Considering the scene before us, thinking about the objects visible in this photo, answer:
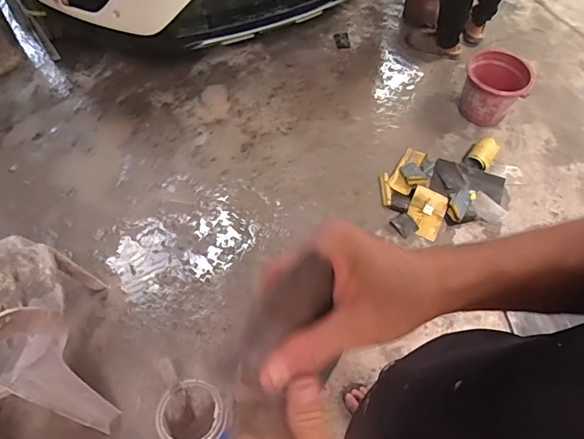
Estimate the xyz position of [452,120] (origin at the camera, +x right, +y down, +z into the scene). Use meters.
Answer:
(0.679, -0.416, 1.825)

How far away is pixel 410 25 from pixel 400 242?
1195 mm

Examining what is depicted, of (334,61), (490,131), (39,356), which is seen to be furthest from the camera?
(334,61)

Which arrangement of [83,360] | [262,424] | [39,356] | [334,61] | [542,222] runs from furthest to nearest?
[334,61] > [542,222] > [83,360] > [39,356] > [262,424]

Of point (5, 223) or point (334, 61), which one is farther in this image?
point (334, 61)

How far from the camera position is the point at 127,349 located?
1.39 m

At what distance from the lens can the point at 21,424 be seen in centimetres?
122.3

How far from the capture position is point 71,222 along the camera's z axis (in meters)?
1.59

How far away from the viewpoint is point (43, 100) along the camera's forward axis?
1805 mm

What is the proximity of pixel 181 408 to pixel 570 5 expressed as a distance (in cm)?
229.7

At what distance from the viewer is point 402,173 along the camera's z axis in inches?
66.25

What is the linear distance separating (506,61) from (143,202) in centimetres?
149.4

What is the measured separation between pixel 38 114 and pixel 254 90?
2.814 ft

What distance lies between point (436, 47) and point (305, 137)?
0.78m

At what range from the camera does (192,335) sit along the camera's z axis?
55.73 inches

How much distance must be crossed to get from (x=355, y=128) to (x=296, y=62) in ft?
1.45

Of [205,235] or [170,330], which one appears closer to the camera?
[170,330]

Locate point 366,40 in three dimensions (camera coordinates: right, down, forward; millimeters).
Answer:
(354, -845, 2077)

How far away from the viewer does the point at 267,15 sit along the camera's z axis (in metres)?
1.62

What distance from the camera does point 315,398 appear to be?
30.0 cm

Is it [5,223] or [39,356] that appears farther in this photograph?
[5,223]

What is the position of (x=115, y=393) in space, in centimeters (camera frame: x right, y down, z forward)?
(-51.5, 51.3, 132.9)

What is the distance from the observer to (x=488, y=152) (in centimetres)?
167.8
